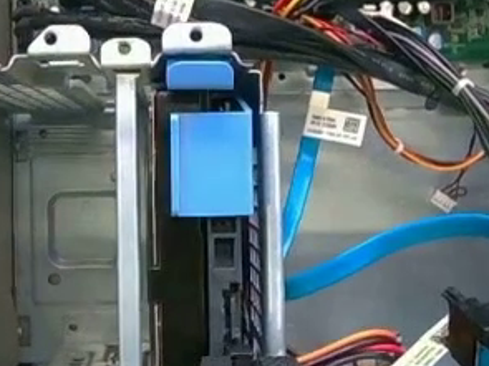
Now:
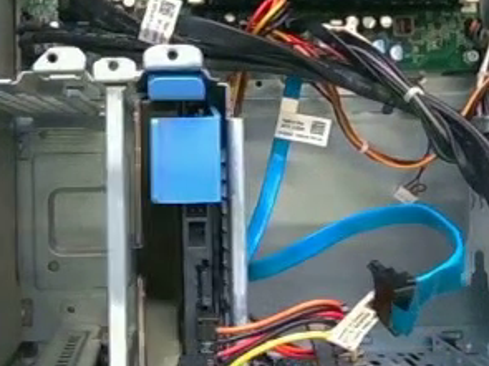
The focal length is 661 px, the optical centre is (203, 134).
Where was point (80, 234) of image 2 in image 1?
[84, 243]
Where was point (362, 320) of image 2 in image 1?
[425, 355]
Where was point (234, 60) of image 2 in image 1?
[261, 47]
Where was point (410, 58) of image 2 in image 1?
[449, 48]
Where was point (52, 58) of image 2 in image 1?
[50, 39]
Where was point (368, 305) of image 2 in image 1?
[435, 338]
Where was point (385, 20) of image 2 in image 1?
[423, 6]
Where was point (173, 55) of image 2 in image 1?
[196, 35]
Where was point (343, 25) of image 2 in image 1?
[378, 10]
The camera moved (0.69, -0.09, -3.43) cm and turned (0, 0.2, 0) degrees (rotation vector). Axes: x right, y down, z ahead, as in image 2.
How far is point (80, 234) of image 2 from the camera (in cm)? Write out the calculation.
In image 1: (84, 243)
Lens distortion: small
Corrected for the turn = (84, 243) rotated by (0, -0.2, 0) degrees = (82, 243)
Shift in y = 243 − 234 = 9 px, too small to triangulate
Estimated depth ≈ 34.8 cm
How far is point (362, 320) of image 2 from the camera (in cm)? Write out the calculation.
In image 1: (425, 355)
Lens distortion: small
Corrected for the turn = (425, 355) rotated by (0, -0.2, 0) degrees = (422, 355)
Shift in x = 422 − 362 = 60 px
Pixels from centre = 422 − 203 = 219 px
Depth = (focal length × move right − pixels from centre × move ahead) / shift = (661 × 0.69 − 219 × (-3.43)) / 60 = (456.09 − (-751.17)) / 60 = 1207.26 / 60 = 20.1 cm
